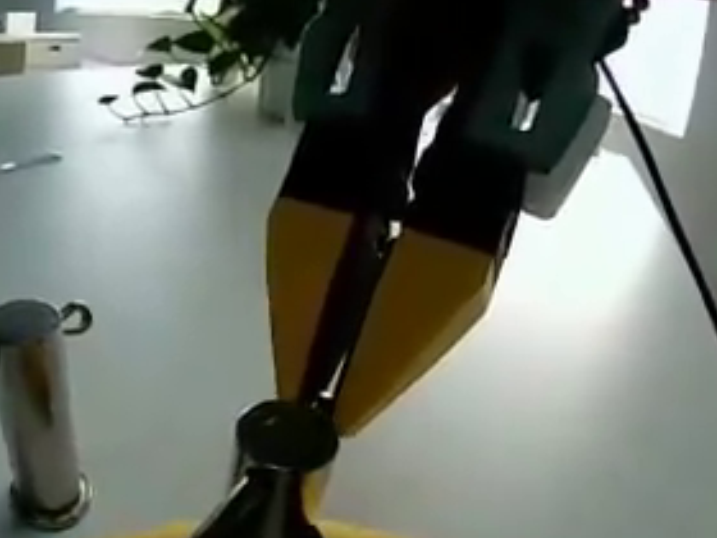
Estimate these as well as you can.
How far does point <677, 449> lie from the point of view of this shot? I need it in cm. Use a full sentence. The photo places point <677, 449> at a depth of 23 cm.
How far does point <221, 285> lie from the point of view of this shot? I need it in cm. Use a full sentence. The photo places point <221, 285> at a depth of 28 cm.
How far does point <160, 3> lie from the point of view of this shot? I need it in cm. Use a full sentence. The photo places point <160, 3> at a depth of 302 cm.
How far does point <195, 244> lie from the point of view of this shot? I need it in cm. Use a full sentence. The photo places point <195, 244> at a depth of 32 cm.
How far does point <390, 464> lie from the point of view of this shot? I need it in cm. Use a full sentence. The photo places point <390, 464> at a depth of 19 cm.
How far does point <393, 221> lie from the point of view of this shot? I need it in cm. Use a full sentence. The photo places point <393, 221> at a depth of 13 cm.
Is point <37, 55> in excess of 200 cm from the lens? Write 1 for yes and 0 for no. 1
